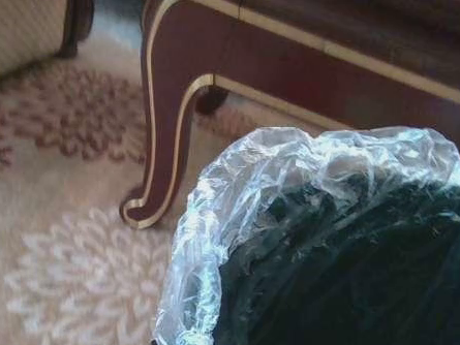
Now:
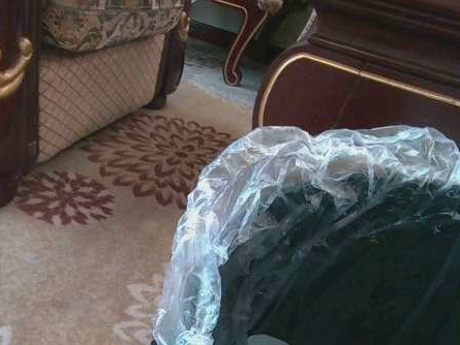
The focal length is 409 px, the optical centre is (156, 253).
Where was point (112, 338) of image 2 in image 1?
[2, 287]
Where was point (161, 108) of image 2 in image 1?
[72, 59]
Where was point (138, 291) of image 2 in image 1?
[33, 241]
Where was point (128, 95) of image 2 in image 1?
[30, 40]
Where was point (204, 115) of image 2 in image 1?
[118, 67]
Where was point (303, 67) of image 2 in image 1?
[186, 5]
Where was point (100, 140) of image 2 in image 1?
[1, 89]
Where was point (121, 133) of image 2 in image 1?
[25, 83]
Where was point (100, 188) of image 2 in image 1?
out of view
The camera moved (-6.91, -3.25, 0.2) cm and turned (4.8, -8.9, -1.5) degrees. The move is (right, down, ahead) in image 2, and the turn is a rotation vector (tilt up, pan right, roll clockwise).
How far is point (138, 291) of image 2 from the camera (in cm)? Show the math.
Same point in image 1: (33, 241)
Lens distortion: small
Without the rotation = (33, 241) rotated by (-4.8, 8.9, 1.5) degrees = (100, 273)
Shift in x = 100 - 138 = -38 px
Pixels from centre = 100 - 156 = -56 px
Depth = (focal length * move right - pixels from centre * move ahead) / shift = (409 * (-6.91) - (-56) * 0.2) / (-38) = (-2826.19 - (-11.2)) / (-38) = -2814.99 / (-38) = 74.1 cm
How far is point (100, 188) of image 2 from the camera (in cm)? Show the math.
Same point in image 1: out of view, so can't triangulate
Depth ≈ 97.0 cm
